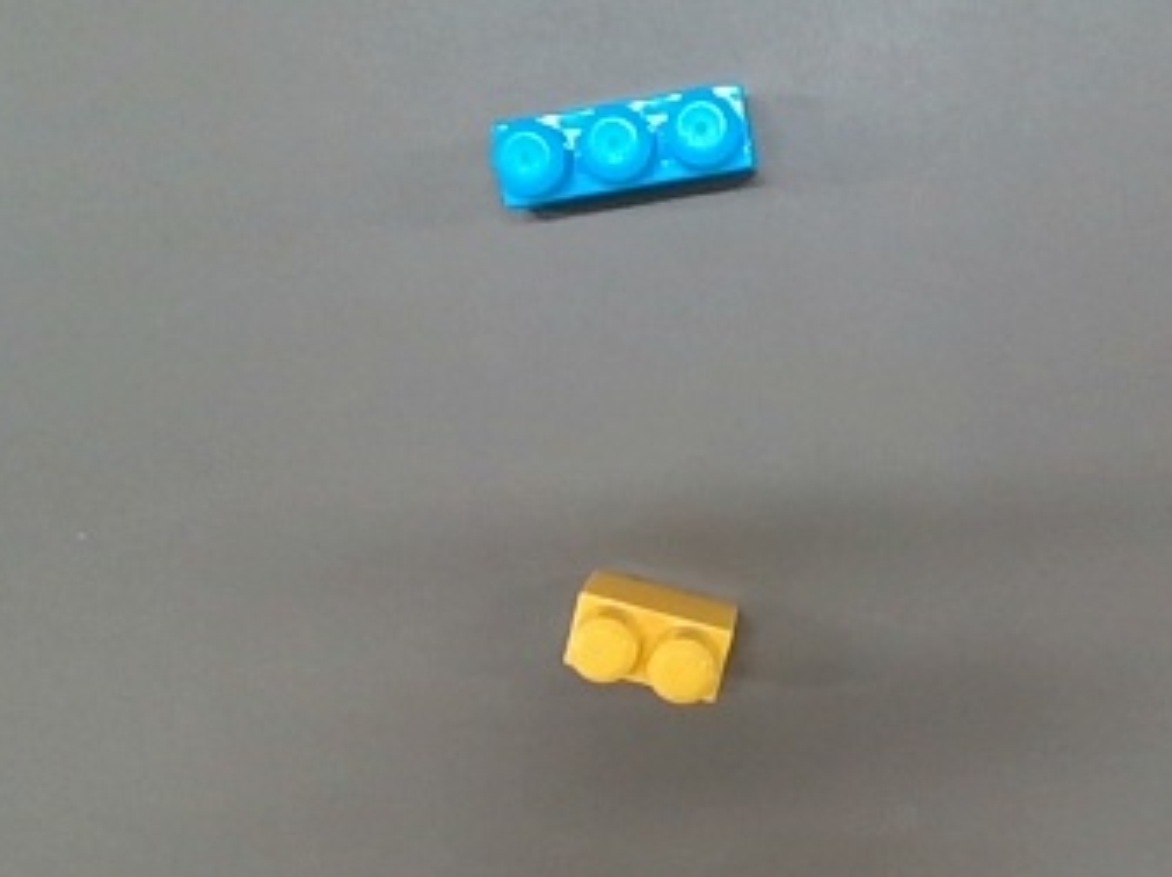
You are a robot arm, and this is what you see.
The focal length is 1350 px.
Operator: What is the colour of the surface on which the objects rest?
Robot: The surface is grey.
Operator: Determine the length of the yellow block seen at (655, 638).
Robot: 64 mm
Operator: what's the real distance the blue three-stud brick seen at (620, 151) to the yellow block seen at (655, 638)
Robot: 184 mm
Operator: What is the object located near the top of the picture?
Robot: It is a blue toy building brick with three studs in a row.
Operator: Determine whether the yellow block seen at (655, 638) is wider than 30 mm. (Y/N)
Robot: Y
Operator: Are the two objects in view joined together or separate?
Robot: Separate from each other
